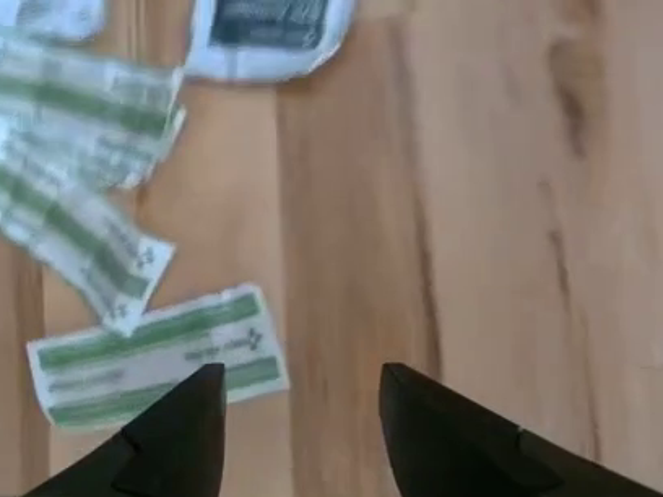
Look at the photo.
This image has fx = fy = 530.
Prompt: Along the gripper's pointing direction, how far is the fingertip plane from the narrow green-striped strip at (x=187, y=325), in centimeters?
Response: About 5.5 centimeters.

Prompt: Is the narrow green-striped strip at (x=187, y=325) to the gripper's left or to its right?
Response: Left.

